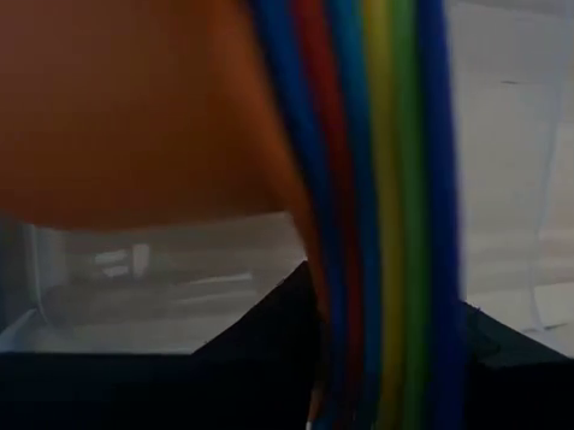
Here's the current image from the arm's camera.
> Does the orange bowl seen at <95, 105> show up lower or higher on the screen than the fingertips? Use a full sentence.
The orange bowl seen at <95, 105> is higher in the shot.
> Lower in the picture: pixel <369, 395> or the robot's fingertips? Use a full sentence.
In the picture, pixel <369, 395> appears lower than the robot's fingertips.
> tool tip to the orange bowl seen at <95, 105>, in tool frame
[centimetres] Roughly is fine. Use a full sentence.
To bring the fingertips to the orange bowl seen at <95, 105>, the gripper must move 7 centimetres left, 5 centimetres up and 1 centimetre forward.
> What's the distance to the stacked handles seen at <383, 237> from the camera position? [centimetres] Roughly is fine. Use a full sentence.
From the lens, the stacked handles seen at <383, 237> are about 8 centimetres away.
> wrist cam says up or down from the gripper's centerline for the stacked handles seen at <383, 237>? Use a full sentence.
Pointing the TCP at the stacked handles seen at <383, 237> means moving it in the image up.
